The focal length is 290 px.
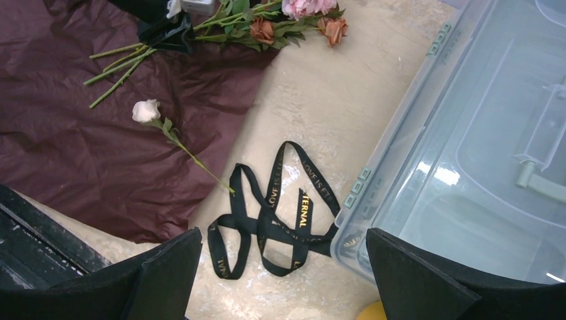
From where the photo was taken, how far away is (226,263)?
0.462m

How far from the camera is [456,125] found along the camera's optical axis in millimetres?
272

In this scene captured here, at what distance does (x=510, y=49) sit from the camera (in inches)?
11.22

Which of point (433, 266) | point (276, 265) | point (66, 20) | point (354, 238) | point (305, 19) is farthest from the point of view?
point (66, 20)

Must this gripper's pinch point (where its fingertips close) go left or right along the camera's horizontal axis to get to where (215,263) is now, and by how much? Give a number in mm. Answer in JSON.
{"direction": "left", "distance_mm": 113}

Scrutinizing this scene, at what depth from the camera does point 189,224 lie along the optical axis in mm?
481

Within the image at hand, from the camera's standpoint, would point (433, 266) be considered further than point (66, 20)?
No

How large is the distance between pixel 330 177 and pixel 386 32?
29.3 centimetres

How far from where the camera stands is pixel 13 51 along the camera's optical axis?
0.566m

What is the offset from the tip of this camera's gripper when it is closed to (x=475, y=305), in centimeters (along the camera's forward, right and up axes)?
(-8.3, 4.4, 0.5)

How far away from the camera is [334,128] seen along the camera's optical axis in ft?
1.639

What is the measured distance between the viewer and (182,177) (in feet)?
1.604

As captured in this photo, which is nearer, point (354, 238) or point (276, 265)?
point (354, 238)

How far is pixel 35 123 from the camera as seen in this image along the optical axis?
1.737ft

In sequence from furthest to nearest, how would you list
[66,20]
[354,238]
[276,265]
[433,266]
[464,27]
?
[66,20]
[276,265]
[464,27]
[354,238]
[433,266]

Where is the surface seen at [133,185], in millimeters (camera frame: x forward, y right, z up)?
(491, -264, -37)

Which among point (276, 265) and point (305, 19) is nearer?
point (276, 265)

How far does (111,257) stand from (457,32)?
2.078 ft

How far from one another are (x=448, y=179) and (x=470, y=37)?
0.163 meters

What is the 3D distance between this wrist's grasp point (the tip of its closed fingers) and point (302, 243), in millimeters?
325

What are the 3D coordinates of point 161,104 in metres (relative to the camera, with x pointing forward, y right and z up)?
(0.525, -0.231, 0.108)

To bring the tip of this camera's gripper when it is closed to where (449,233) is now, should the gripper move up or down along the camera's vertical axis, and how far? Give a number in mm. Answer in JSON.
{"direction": "down", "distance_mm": 24}

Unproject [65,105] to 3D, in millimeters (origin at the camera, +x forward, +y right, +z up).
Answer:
(536, -416, 110)

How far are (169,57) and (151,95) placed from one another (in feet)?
0.262

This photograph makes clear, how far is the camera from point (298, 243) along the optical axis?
46.1cm

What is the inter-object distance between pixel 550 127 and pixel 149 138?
54.7cm

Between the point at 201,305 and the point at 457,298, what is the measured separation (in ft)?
1.527
